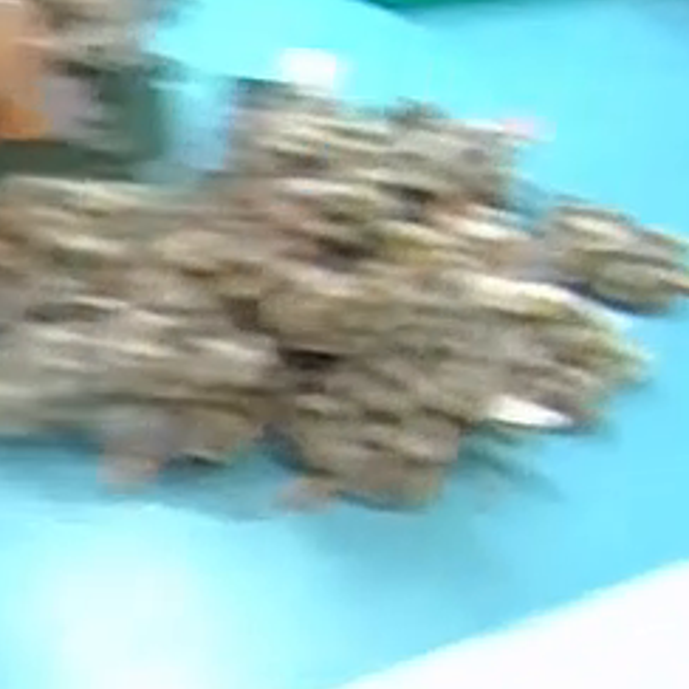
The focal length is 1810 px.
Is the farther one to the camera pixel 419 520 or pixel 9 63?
pixel 9 63

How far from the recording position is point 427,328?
957mm

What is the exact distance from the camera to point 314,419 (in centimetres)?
96.2

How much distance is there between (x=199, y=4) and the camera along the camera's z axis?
182.4 centimetres

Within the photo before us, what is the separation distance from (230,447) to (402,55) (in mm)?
911

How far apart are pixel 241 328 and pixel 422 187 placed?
0.522ft

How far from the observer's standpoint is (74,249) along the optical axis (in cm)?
103.6

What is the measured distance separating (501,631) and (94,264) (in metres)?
0.302

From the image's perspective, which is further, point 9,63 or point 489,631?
point 9,63

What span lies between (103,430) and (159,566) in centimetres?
7.5

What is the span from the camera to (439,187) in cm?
106.0

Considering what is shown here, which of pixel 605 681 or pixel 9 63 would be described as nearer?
pixel 605 681

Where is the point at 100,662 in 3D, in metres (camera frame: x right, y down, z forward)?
(-0.121, 0.157, 0.933)

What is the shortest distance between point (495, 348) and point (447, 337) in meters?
0.030

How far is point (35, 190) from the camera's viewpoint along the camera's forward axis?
1.094 metres

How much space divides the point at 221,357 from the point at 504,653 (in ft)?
0.700

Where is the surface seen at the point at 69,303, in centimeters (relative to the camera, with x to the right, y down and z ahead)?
(-15.1, -2.3, 101.0)

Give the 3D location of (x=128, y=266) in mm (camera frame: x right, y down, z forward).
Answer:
(-120, -44, 1018)

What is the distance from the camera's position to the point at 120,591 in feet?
3.063

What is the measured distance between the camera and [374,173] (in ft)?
3.463

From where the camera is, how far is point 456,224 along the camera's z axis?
1070 millimetres
